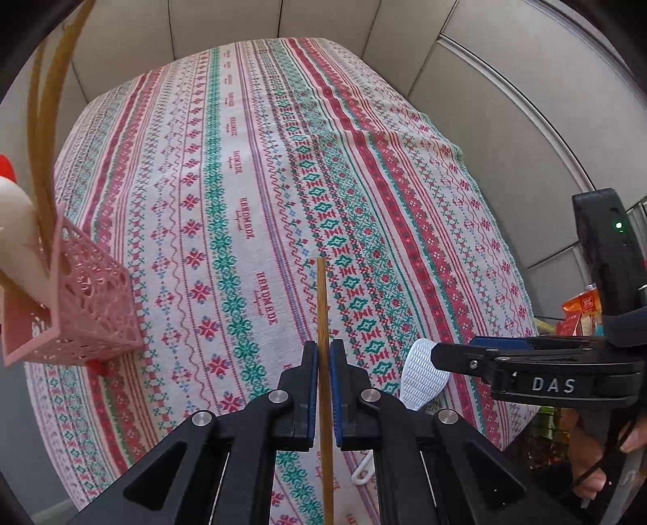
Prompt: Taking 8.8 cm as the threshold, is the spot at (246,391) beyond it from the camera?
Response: Yes

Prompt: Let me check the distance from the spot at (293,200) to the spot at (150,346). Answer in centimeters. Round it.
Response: Approx. 17 cm

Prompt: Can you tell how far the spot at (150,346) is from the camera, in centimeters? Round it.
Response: Approx. 16 cm

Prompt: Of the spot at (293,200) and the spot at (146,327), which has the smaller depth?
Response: The spot at (146,327)

